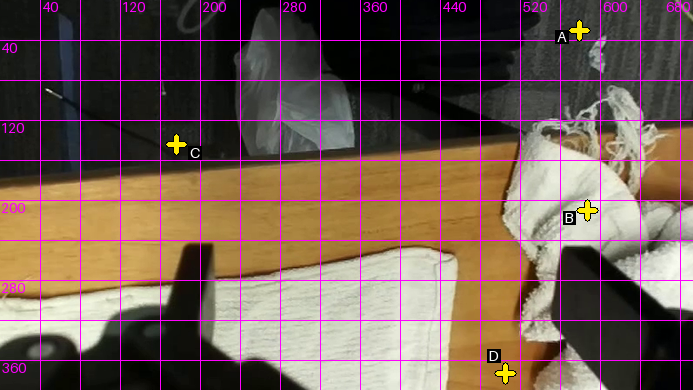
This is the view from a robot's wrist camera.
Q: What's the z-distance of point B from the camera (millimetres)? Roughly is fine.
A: Its depth is about 413 mm.
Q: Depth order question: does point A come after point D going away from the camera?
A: Yes
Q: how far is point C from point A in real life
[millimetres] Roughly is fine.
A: Roughly 868 mm in a straight line.
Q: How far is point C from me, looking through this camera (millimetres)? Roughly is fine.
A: The depth is 1236 mm.
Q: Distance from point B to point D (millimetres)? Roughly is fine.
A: Best guess: 137 mm.
